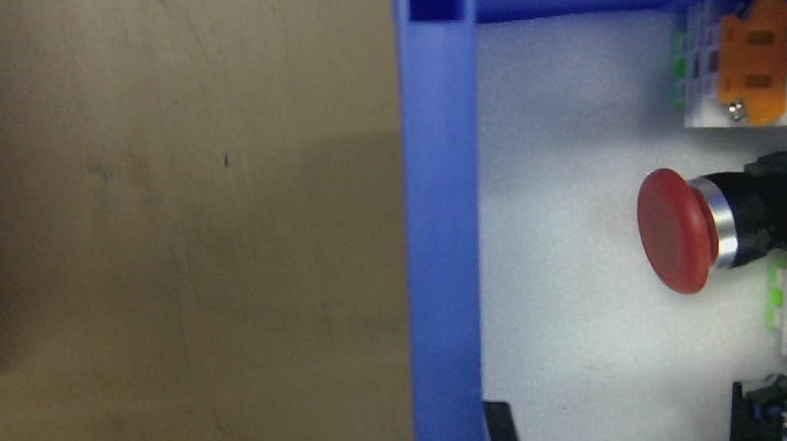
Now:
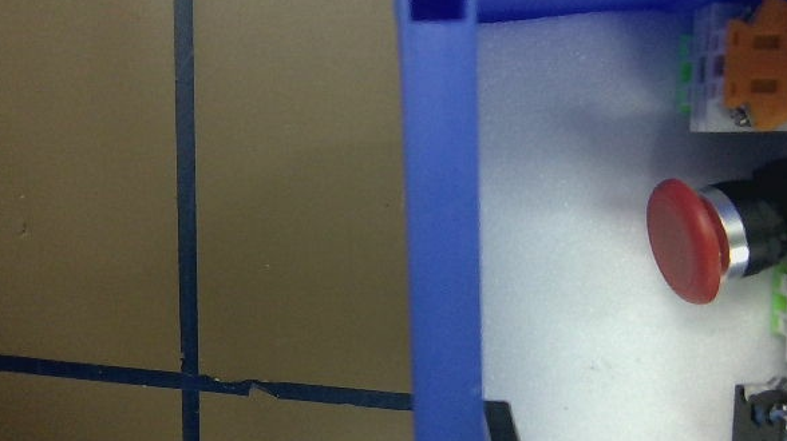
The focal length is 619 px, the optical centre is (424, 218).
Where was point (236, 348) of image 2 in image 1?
out of view
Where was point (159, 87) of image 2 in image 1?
out of view
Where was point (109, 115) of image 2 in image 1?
out of view
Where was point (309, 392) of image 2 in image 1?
out of view
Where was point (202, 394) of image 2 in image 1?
out of view
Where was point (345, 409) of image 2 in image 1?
out of view
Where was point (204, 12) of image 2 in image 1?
out of view
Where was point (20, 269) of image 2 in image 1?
out of view
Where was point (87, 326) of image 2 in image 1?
out of view
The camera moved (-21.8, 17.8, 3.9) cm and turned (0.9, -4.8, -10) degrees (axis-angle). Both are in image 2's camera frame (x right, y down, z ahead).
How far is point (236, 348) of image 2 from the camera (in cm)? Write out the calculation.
In image 1: out of view, so can't triangulate
Depth ≈ 34.0 cm
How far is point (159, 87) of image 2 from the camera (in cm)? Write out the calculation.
In image 1: out of view, so can't triangulate
Depth ≈ 32.3 cm
